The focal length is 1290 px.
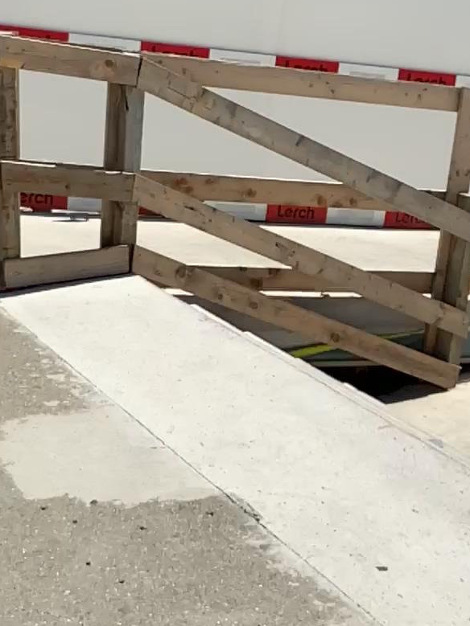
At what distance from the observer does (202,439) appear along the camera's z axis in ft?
12.5

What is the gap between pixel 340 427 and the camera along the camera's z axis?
153 inches

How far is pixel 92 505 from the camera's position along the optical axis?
11.0 feet

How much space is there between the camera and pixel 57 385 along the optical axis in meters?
4.30

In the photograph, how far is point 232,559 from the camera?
3052 millimetres

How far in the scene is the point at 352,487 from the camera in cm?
346
